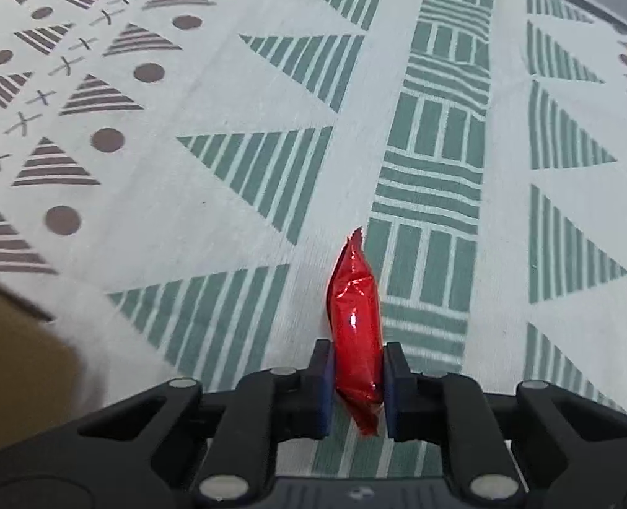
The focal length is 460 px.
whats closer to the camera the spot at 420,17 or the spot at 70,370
spot at 70,370

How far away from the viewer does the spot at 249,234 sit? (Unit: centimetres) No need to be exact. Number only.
20

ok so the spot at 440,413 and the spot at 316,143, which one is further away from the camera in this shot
spot at 316,143

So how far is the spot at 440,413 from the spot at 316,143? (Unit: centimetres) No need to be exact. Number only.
16

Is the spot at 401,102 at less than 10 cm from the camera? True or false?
false

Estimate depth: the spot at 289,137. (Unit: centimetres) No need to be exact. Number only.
22

